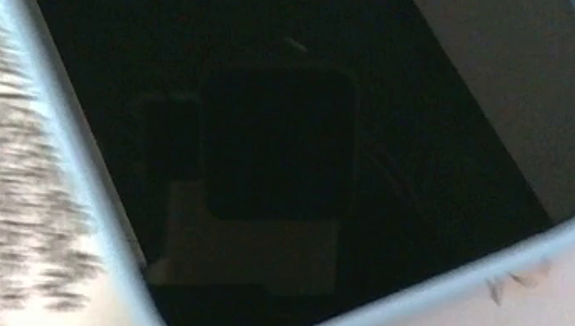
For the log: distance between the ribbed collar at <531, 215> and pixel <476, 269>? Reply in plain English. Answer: I'd need a view that shows the ribbed collar, and this one doesn't.
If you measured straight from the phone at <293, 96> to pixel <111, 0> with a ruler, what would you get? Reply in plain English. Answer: I'd say 2.9 centimetres.
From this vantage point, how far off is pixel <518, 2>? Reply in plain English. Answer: Roughly 11.2 centimetres from the viewpoint.
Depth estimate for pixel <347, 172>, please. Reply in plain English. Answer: It's roughly 11.0 centimetres from the lens.
